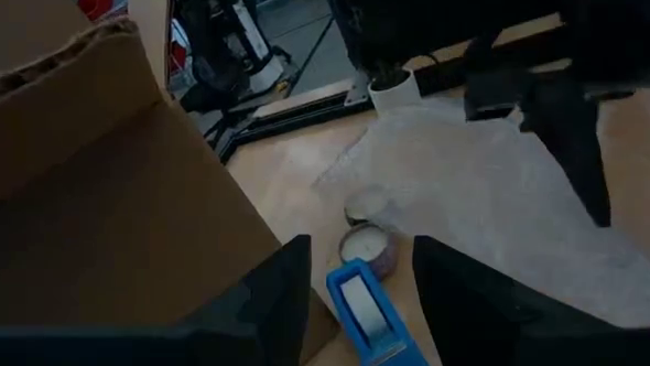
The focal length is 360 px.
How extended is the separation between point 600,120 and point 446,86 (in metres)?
0.255

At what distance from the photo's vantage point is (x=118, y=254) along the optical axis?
216mm

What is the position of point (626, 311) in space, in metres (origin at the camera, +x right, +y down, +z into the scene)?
(0.228, 0.097, 0.263)

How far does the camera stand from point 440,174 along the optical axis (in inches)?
18.42

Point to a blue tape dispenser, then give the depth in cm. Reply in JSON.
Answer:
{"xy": [370, 318], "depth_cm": 28.9}

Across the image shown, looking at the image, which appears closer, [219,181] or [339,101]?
[219,181]

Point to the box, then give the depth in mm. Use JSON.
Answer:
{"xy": [85, 207], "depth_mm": 202}

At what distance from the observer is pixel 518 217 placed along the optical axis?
1.203ft

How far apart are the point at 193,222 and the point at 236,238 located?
3.3 cm

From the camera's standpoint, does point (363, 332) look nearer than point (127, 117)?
No

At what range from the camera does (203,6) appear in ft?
8.619

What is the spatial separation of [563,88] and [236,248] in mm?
233

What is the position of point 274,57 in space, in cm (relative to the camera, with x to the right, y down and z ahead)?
(-44.6, -111.4, 319.6)

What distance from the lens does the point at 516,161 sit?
42.8cm

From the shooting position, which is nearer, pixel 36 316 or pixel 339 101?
pixel 36 316

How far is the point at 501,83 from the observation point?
8.42 inches

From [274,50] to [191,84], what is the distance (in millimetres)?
986

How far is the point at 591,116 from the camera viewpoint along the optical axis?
0.203 m

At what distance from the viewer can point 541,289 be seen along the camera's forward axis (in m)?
0.302
